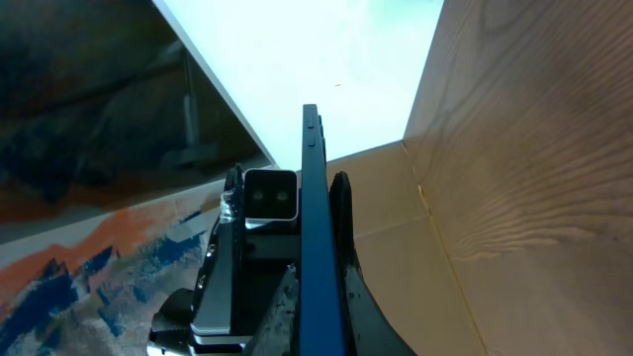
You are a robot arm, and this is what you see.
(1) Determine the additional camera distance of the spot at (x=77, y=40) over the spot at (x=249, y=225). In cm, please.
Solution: Around 77.8 cm deeper.
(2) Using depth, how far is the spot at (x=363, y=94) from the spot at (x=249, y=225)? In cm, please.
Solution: Roughly 46.6 cm.
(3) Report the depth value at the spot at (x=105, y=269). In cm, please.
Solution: Around 85.2 cm.
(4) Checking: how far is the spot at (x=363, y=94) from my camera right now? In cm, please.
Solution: Its depth is about 62.9 cm.
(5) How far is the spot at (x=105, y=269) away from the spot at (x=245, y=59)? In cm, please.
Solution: I get 72.8 cm.
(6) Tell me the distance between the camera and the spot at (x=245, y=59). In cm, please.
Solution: The spot at (x=245, y=59) sits about 47.3 cm away.
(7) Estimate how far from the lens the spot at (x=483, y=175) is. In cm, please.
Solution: About 49.7 cm.
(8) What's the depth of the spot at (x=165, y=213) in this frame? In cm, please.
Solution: It's roughly 88.7 cm from the lens.
